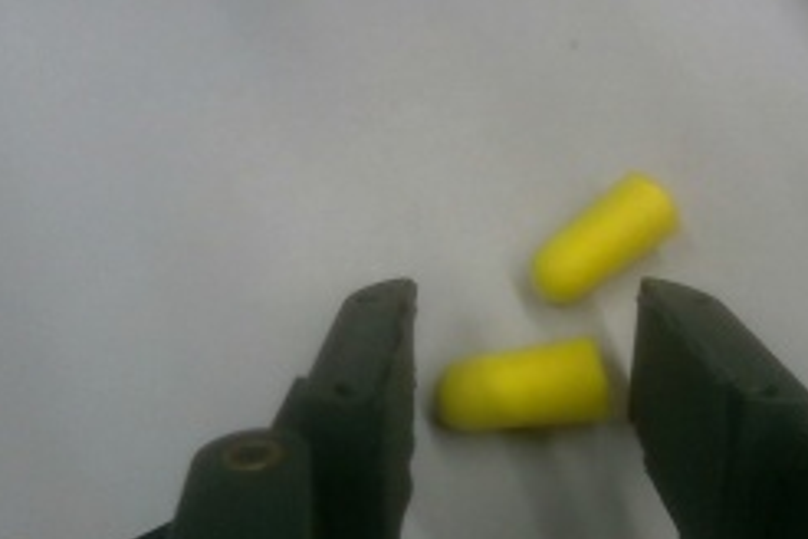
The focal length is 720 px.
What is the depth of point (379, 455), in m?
0.07
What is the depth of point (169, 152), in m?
0.13
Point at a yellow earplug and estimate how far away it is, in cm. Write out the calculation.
Position in the image: (625, 225)
Opposite edges: (541, 290), (664, 192)
Span in pixels = √((664 − 541)² + (290 − 192)²) = 157 px
Real span ≈ 2.5 cm
Distance = focal length × real span / span in pixels = 720 × 2.5 / 157 = 11.5 cm
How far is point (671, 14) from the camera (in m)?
0.14
